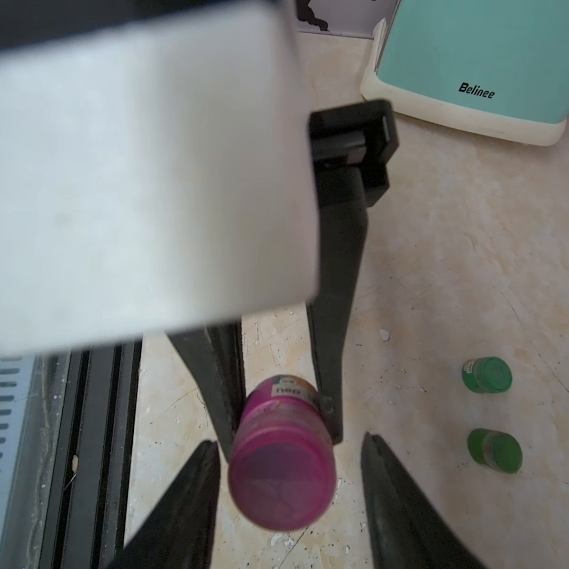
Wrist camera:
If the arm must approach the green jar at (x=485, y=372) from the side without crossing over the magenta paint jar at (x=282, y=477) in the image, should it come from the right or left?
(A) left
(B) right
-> B
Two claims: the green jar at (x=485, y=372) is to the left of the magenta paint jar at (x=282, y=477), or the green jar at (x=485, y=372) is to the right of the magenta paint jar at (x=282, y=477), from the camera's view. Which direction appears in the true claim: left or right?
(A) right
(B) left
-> A
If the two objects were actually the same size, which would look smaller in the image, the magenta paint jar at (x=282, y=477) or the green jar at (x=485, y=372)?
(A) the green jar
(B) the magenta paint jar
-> A
